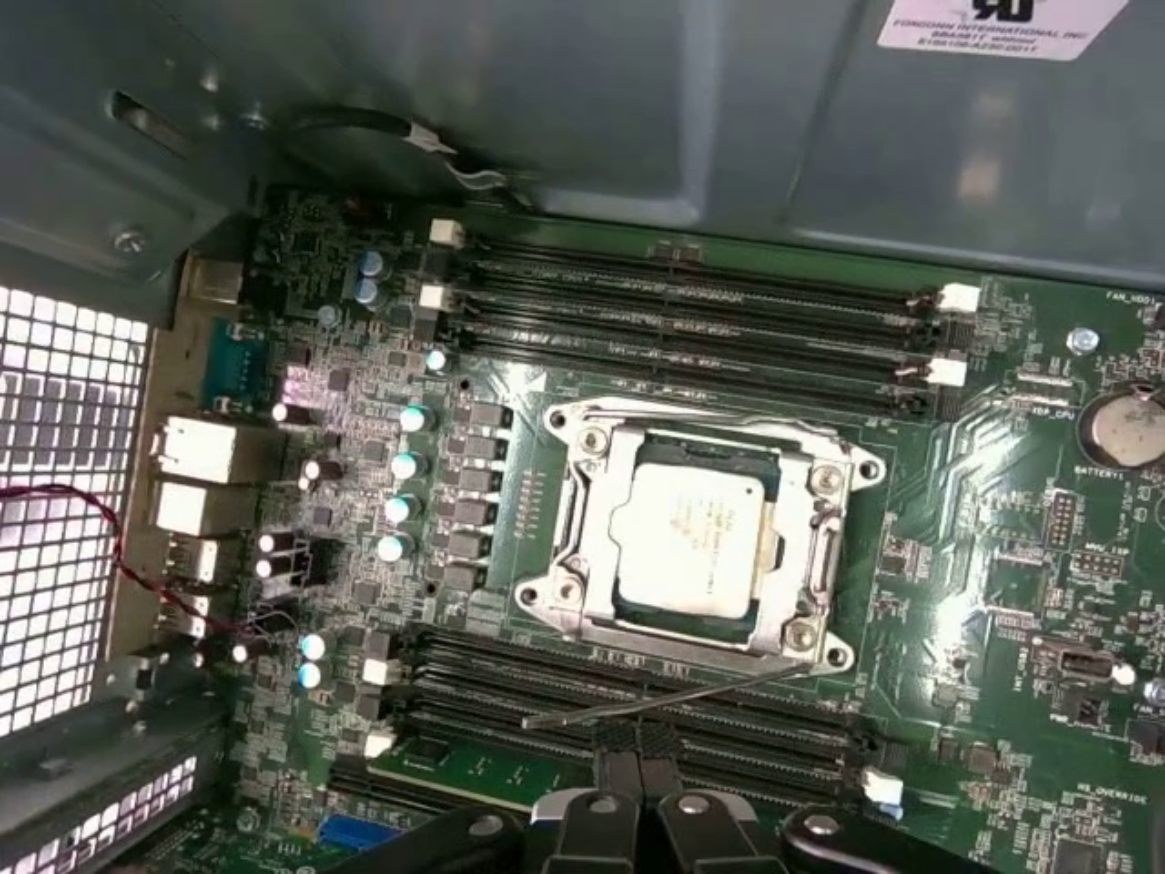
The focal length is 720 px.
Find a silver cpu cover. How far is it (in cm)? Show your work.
Pixel: (674, 538)
Edge pixels: (560, 512), (838, 558)
Apparent size = √((838 − 560)² + (558 − 512)²) = 282 px
Real size ≈ 8.2 cm
Distance from the camera = focal length × real size ÷ apparent size = 720 × 8.2 ÷ 282 = 20.9 cm
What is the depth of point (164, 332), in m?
0.21
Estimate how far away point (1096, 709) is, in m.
0.20
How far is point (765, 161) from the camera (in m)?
0.17
